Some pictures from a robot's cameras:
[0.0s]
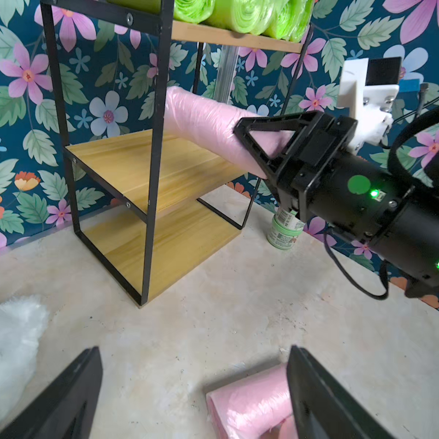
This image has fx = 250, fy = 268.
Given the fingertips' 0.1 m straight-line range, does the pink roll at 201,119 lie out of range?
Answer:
Yes
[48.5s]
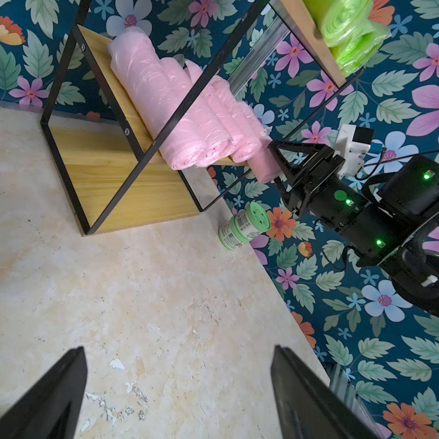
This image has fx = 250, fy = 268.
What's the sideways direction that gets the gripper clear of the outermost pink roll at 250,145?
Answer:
Left
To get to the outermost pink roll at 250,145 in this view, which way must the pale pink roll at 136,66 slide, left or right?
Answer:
Right
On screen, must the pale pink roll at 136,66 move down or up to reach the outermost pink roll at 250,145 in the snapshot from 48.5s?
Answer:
Down
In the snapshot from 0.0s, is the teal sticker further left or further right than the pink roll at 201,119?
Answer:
Right
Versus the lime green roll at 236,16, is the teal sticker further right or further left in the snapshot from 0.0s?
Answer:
Right
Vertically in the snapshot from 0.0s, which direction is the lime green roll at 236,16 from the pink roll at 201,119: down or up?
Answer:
Up
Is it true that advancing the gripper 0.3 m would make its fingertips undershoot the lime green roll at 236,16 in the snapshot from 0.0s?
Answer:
No
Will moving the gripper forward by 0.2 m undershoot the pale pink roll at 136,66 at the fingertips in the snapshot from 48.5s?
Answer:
Yes
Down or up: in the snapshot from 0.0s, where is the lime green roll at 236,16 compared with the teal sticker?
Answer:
Up
